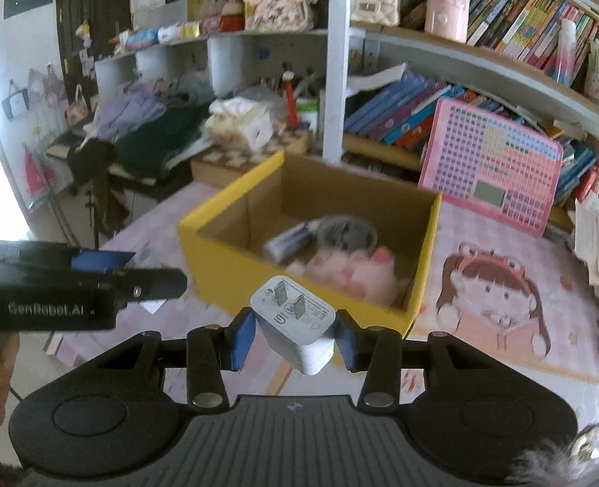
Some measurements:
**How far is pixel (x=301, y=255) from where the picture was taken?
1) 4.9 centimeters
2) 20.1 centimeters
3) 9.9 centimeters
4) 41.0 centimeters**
4

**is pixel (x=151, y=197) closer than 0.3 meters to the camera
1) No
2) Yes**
1

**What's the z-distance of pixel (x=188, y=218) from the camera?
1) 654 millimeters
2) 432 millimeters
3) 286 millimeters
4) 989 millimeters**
3

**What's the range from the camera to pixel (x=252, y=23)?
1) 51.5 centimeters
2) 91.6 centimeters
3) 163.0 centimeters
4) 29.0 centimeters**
1

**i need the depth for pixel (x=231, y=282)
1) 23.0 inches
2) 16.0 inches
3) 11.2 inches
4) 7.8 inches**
3

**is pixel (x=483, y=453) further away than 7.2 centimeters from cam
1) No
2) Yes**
1

